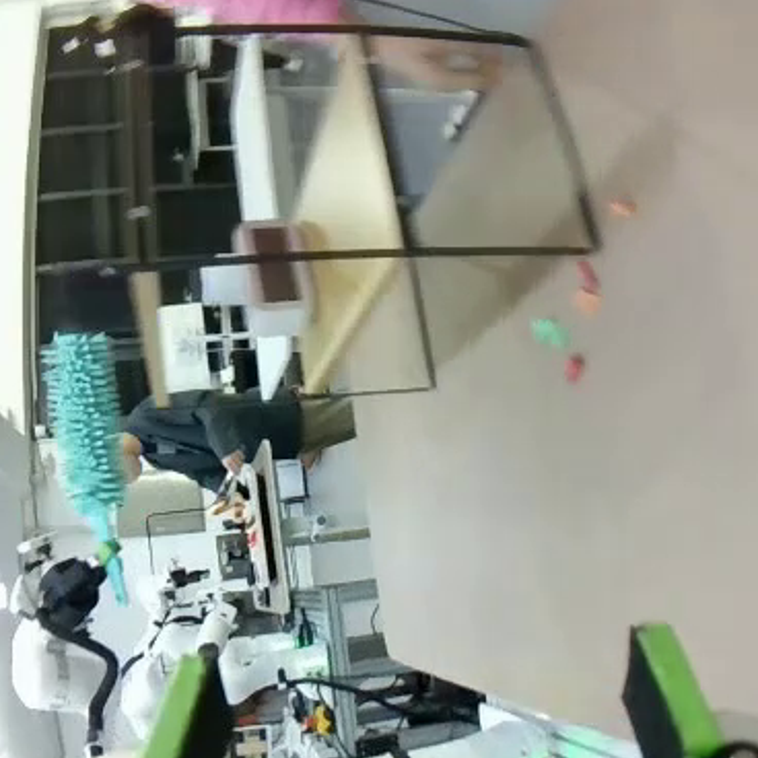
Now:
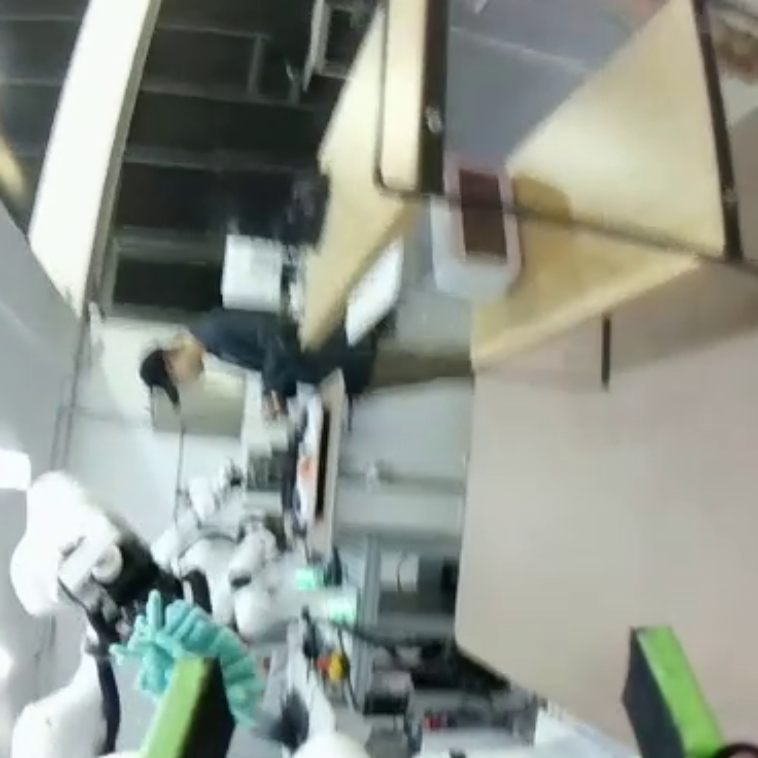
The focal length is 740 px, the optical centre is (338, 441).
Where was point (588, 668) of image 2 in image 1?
[473, 640]
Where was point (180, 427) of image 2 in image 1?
[145, 530]
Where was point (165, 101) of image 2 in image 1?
[64, 206]
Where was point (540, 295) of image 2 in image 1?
[329, 319]
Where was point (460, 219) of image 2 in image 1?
[257, 272]
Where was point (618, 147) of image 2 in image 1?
[341, 180]
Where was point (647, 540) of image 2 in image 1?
[486, 511]
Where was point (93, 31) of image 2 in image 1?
out of view
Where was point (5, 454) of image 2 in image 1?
out of view
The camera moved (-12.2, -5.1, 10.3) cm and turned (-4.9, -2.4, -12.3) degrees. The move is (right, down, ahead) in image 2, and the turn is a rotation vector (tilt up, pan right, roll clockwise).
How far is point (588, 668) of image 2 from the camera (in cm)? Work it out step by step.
Match in image 1: (473, 640)
Lens distortion: too large to triangulate
Depth ≈ 74.0 cm
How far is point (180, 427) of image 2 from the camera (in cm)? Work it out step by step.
Match in image 1: (145, 530)
Lens distortion: small
With the camera's turn undone = (145, 530) rotated by (4.9, 2.4, 12.3) degrees = (171, 427)
Shift in x = 171 − 180 = -9 px, too small to triangulate
Depth ≈ 543.1 cm
